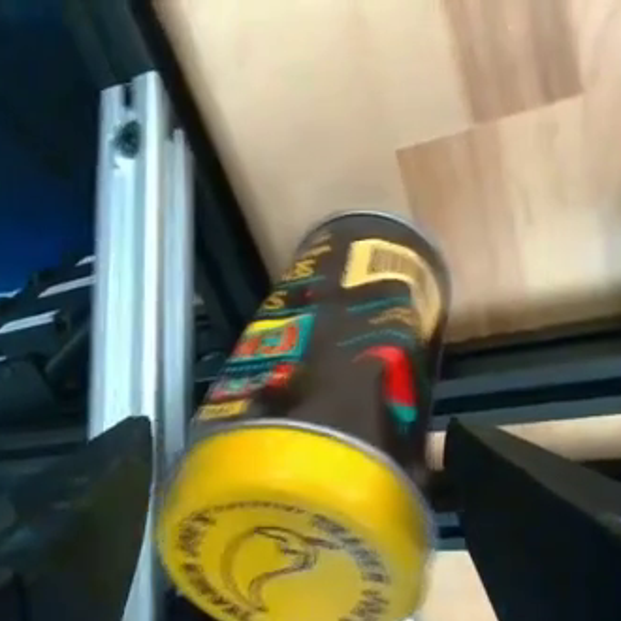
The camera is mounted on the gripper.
range to the yellow lid located at column 294, row 525 from gripper tips: 0.02 m
